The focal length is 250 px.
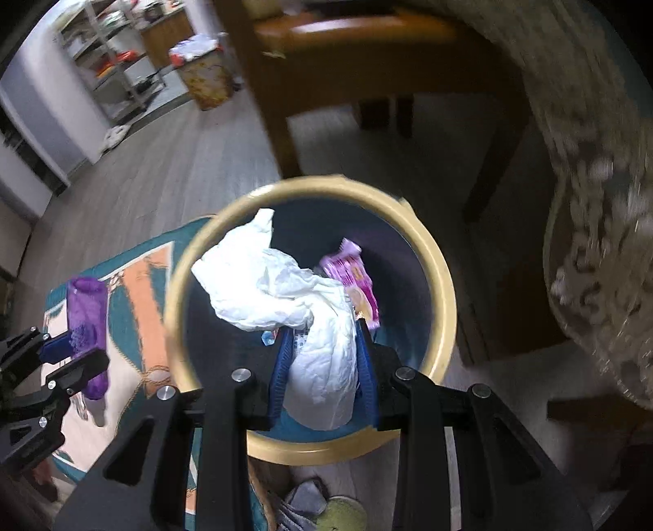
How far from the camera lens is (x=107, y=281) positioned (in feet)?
0.927

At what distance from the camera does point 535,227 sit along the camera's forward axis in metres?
0.458

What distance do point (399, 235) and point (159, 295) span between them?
0.274 meters

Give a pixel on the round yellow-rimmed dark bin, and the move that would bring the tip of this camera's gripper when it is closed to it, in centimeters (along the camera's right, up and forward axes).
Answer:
(443, 294), offset (9.2, 1.5, 4.9)

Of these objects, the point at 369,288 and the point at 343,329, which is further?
the point at 369,288

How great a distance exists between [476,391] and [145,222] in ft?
2.917

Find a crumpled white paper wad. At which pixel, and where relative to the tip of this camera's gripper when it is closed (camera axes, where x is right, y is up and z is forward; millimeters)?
(294,302), offset (-13, 22, -25)

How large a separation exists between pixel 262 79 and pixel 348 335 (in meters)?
0.199

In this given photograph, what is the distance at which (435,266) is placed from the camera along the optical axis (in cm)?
18.9

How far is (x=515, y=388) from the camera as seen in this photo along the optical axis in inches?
13.05

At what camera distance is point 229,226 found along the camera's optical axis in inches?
9.76

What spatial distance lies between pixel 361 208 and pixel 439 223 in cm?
34.5

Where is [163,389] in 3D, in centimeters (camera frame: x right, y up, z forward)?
(-5.3, -4.0, 6.3)

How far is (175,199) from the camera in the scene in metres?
0.676

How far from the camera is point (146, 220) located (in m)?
0.664

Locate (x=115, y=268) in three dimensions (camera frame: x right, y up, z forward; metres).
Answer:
(-0.322, -0.001, 0.288)

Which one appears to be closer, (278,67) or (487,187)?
(278,67)

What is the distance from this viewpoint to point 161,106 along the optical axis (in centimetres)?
120.7

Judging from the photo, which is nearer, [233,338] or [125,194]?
[233,338]
